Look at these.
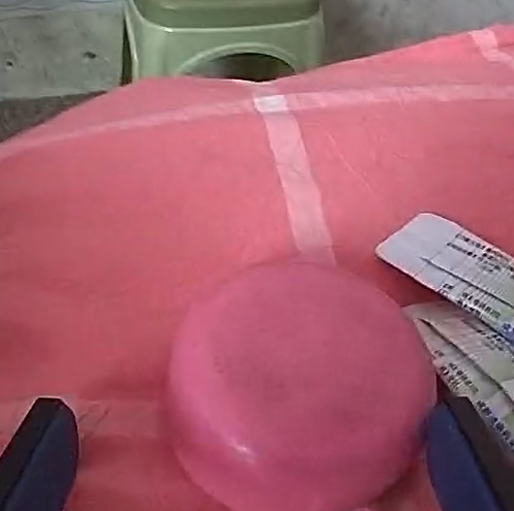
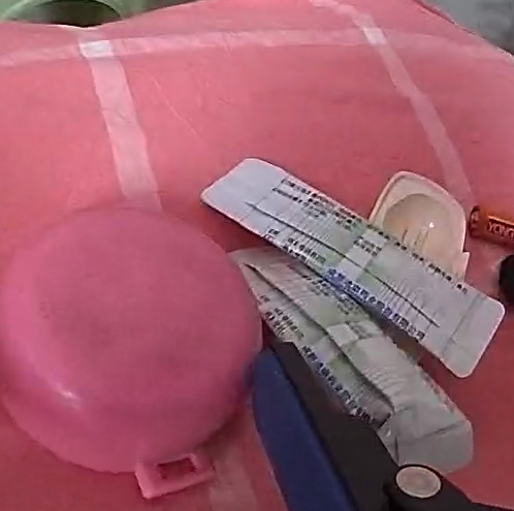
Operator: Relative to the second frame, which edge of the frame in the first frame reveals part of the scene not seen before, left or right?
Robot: Left.
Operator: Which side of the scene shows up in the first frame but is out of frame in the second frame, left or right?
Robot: Left.
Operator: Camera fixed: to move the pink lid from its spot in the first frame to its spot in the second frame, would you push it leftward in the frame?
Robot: Yes.
